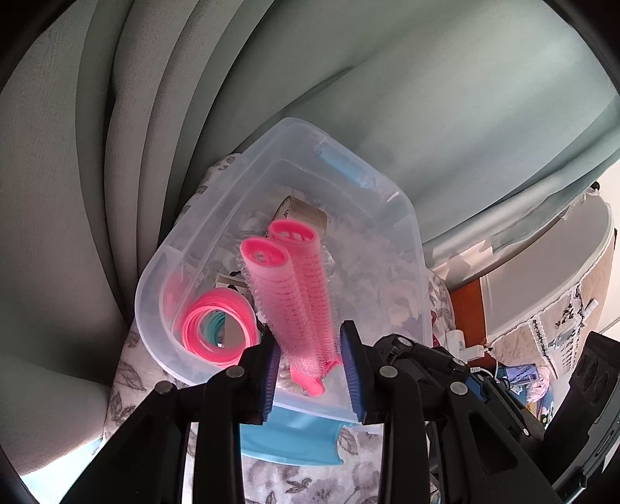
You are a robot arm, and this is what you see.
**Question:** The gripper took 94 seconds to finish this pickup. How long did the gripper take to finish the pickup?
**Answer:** It took 94 seconds.

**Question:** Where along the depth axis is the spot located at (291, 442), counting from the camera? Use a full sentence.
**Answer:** In camera coordinates, the spot located at (291, 442) has a depth of 4.5 inches.

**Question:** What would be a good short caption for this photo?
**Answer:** Gripper reaching for pink rollers in a plastic bin

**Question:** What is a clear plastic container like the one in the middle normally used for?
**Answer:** It is normally used for storing and organizing small items.

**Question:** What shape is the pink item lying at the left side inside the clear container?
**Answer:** A round ring

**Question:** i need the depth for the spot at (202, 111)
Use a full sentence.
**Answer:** The camera's distance to the spot at (202, 111) comes out to 10.6 inches.

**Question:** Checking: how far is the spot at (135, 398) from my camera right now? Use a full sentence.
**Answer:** Seen from the camera, the spot at (135, 398) lies at a depth of 6.4 inches.

